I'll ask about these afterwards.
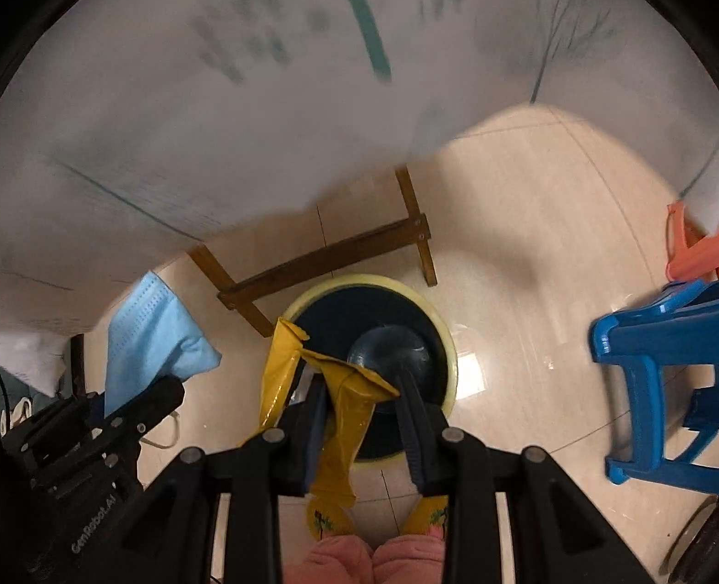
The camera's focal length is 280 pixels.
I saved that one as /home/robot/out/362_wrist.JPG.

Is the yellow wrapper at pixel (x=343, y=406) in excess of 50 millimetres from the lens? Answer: yep
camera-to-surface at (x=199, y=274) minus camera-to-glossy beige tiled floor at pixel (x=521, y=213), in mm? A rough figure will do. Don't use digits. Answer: two hundred seven millimetres
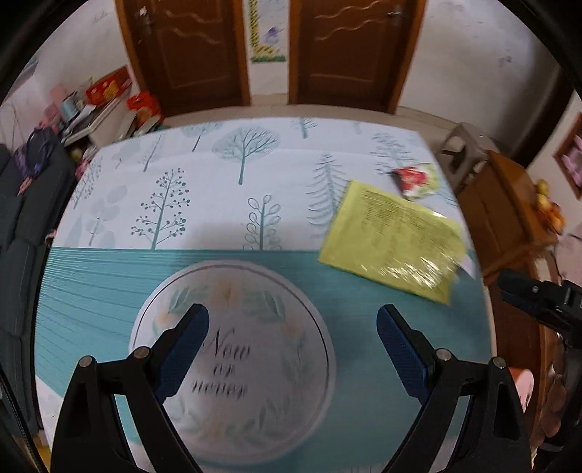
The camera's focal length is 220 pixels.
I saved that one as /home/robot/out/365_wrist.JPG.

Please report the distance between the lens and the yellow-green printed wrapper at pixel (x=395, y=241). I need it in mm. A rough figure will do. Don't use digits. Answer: two hundred ten millimetres
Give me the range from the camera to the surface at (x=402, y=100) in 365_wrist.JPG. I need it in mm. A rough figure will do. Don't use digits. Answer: one thousand four hundred twenty-five millimetres
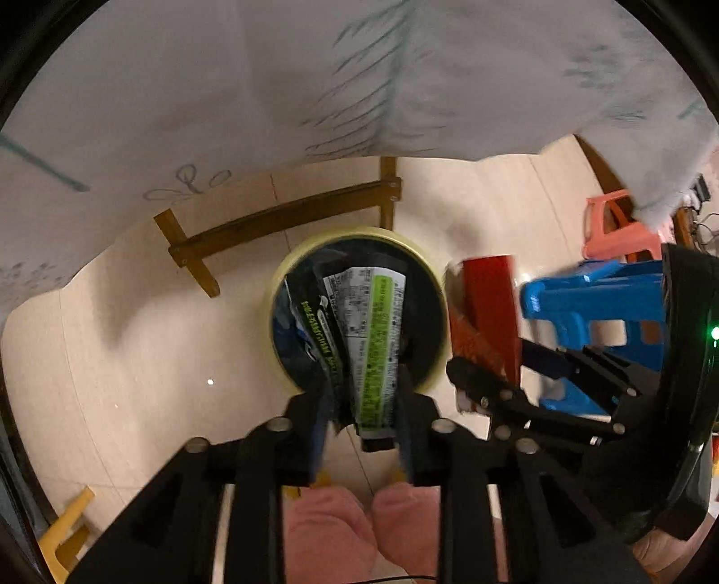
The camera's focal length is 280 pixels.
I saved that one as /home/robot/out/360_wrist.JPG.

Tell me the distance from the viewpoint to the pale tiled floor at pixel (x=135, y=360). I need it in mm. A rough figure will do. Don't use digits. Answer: four hundred ninety-three millimetres
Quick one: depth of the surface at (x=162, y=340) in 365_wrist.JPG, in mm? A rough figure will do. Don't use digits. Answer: seventy-six millimetres
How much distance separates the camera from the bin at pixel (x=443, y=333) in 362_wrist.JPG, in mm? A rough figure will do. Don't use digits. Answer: two hundred ninety-three millimetres
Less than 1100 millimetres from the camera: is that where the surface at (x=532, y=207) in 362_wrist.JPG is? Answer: yep
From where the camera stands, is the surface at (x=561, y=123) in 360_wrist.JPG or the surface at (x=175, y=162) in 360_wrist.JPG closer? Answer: the surface at (x=175, y=162) in 360_wrist.JPG
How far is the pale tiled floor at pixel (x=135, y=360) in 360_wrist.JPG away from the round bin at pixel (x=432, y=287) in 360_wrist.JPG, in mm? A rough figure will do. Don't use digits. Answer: six hundred sixty-three millimetres
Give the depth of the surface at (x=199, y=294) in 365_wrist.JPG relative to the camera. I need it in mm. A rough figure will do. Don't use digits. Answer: two hundred millimetres
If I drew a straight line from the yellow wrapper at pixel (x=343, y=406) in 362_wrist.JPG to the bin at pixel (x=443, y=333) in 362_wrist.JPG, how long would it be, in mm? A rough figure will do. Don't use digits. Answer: two hundred eight millimetres
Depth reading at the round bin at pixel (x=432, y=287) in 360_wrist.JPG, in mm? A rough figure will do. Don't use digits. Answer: three hundred forty-eight millimetres
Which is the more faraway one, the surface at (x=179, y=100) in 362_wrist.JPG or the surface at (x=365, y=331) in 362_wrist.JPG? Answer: the surface at (x=365, y=331) in 362_wrist.JPG
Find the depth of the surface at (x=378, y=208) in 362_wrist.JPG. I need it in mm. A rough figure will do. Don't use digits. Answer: six hundred thirty-one millimetres
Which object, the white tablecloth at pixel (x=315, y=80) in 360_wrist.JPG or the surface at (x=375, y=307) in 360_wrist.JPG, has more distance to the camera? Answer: the surface at (x=375, y=307) in 360_wrist.JPG
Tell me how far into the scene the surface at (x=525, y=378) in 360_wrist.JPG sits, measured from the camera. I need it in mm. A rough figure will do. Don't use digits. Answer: six hundred seven millimetres
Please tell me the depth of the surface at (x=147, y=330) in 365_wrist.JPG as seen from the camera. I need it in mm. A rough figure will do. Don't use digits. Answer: one hundred eighty-one millimetres
